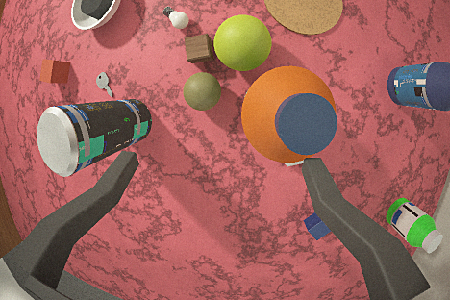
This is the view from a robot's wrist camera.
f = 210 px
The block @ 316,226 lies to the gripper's right.
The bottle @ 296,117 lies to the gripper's right.
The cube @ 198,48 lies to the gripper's left.
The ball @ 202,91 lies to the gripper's left.
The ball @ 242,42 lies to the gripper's right.
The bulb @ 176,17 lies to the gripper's left.
